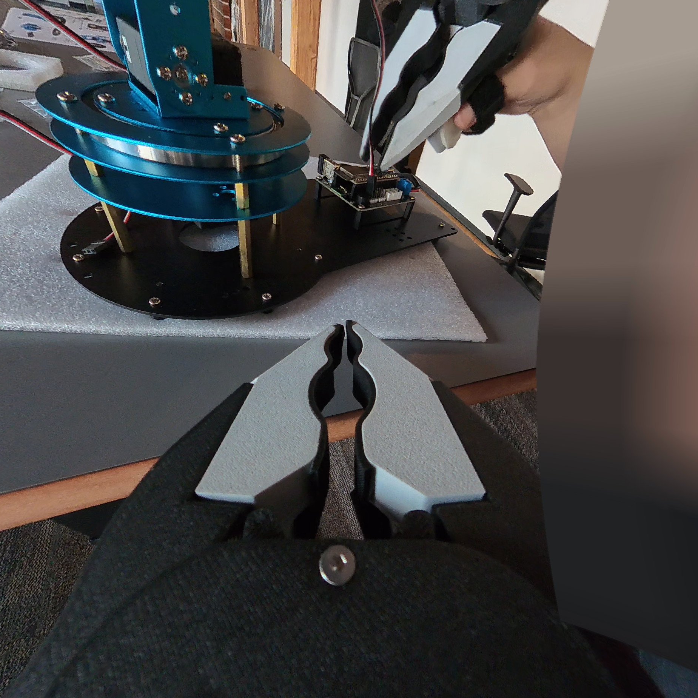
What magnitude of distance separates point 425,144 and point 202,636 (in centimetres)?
402.2

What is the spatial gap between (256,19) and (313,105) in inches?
189.40

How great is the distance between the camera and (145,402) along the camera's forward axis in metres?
0.132

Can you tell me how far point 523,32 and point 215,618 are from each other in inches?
11.89

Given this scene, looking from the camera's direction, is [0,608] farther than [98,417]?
Yes

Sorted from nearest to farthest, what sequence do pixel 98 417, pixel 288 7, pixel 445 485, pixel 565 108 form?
pixel 445 485, pixel 98 417, pixel 565 108, pixel 288 7

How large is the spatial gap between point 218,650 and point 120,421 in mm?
115

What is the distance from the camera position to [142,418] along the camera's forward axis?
127mm

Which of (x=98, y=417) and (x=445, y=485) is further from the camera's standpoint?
(x=98, y=417)

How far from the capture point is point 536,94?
0.239 m

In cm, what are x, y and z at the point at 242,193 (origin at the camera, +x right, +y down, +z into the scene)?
(-5.0, -7.3, 14.4)

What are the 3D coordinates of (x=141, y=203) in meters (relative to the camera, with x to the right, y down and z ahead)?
(-0.094, -0.065, 0.137)

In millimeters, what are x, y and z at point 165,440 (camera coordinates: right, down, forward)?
(-75, 38, 123)

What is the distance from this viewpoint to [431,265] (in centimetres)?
24.5

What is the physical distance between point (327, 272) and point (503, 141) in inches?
118.70

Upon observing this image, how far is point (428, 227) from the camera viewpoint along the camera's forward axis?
28.0 cm

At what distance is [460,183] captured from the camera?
9.522ft

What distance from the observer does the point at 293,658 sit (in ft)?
0.132

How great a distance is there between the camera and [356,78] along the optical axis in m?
2.848

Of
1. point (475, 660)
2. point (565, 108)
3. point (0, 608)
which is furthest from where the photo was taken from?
point (0, 608)

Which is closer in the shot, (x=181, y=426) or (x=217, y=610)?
(x=217, y=610)

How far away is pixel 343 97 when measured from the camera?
4.683 meters

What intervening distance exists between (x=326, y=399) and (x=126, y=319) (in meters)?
0.121
